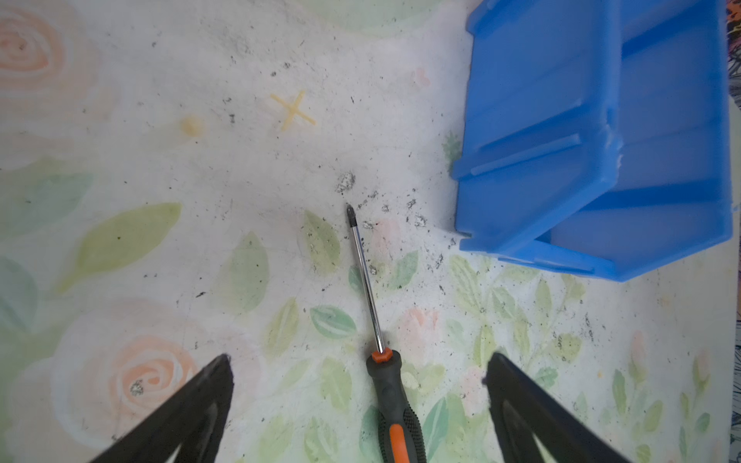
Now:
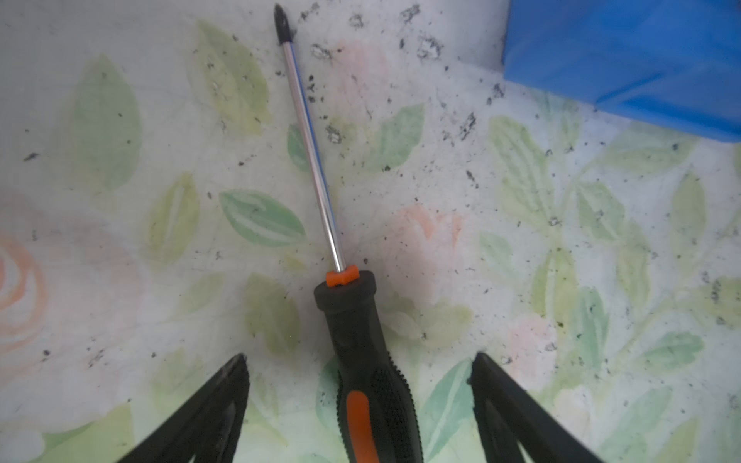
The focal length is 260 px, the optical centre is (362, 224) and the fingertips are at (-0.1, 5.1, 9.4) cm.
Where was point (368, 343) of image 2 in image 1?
[400, 394]
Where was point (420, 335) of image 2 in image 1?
[417, 386]
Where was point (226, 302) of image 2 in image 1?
[310, 377]
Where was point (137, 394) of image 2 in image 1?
[249, 450]
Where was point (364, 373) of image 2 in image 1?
[399, 412]
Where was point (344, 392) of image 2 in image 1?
[387, 426]
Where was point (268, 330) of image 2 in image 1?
[333, 393]
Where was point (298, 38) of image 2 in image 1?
[356, 219]
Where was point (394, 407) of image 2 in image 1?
[415, 431]
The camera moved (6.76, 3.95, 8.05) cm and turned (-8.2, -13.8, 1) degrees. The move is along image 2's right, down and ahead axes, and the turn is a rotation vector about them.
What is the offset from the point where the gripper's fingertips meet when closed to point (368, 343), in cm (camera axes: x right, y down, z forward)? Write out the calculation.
In image 1: (400, 394)
Lens distortion: small
Corrected for the turn = (400, 394) rotated by (8.2, 13.8, -1) degrees = (464, 353)
Shift in x = 464 - 368 = 96 px
Pixels from centre = 464 - 362 = 102 px
Depth = (focal length * move right - pixels from centre * move ahead) / shift = (260 * 6.76 - 102 * 8.05) / 96 = (1757.6 - 821.1) / 96 = 936.5 / 96 = 9.8 cm
Right of the camera ≈ 0.2 cm
Down from the camera ≈ 4.2 cm
Offset = (right, down, depth) - fingertips = (0.2, 4.2, 9.8) - (-0.1, 5.1, 9.4) = (0.3, -0.9, 0.4) cm
Would closing now pinch that exact spot? maybe
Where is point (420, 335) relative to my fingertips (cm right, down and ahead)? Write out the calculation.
In image 1: (417, 386)
Lens distortion: small
Corrected for the turn = (417, 386) rotated by (8.2, 13.8, -1) degrees = (483, 347)
Shift in x = 483 - 420 = 63 px
Pixels from centre = 483 - 362 = 121 px
Depth = (focal length * move right - pixels from centre * move ahead) / shift = (260 * 6.76 - 121 * 8.05) / 63 = (1757.6 - 974.05) / 63 = 783.55 / 63 = 12.4 cm
Right of the camera ≈ 2.8 cm
Down from the camera ≈ 5.0 cm
Offset = (right, down, depth) - fingertips = (2.8, 5.0, 12.4) - (-0.1, 5.1, 9.4) = (2.9, -0.1, 3.0) cm
Would closing now pinch that exact spot? no
